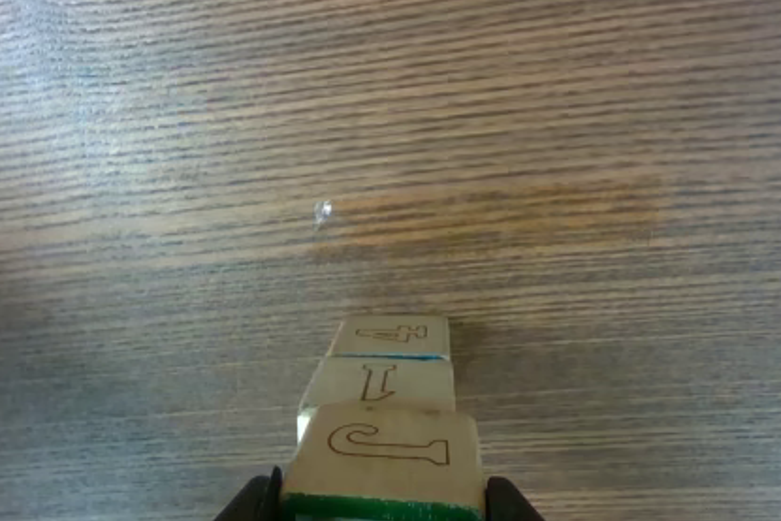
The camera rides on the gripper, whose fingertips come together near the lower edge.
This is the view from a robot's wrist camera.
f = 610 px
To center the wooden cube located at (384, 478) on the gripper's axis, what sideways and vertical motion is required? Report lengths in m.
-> 0.001m right, then 0.007m up.
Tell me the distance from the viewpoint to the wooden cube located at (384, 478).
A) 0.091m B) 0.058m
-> A
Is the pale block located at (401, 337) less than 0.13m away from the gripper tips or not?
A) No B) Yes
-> B
